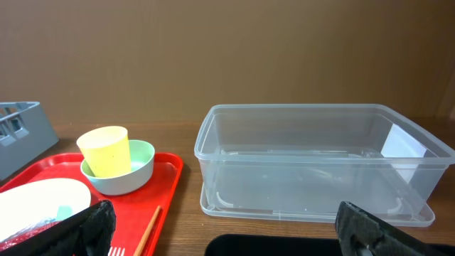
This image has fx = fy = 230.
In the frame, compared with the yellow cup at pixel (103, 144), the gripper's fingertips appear lower.
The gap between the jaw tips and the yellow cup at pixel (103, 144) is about 33.2 cm.
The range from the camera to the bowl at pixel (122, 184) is 35.7 cm.
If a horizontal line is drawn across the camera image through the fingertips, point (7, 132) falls above it.
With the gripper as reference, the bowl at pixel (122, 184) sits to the left.
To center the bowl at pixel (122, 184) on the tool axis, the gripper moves 16.1 cm to the left and 15.8 cm down.
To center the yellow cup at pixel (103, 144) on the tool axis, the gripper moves 19.5 cm to the left and 10.5 cm down.
